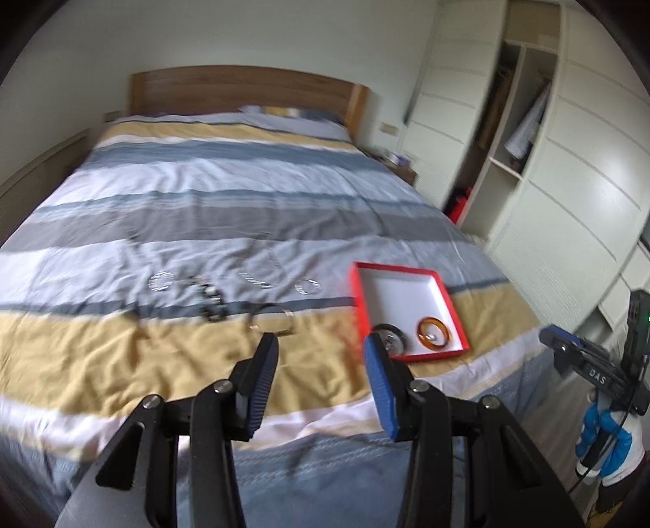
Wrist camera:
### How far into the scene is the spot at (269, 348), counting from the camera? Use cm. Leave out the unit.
10.2

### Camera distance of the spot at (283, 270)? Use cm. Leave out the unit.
48.6

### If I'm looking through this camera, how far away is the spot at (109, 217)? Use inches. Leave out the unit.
18.6

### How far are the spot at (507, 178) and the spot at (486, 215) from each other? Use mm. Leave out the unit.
353

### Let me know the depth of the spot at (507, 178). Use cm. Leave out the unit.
140.5

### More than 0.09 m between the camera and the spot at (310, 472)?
Yes

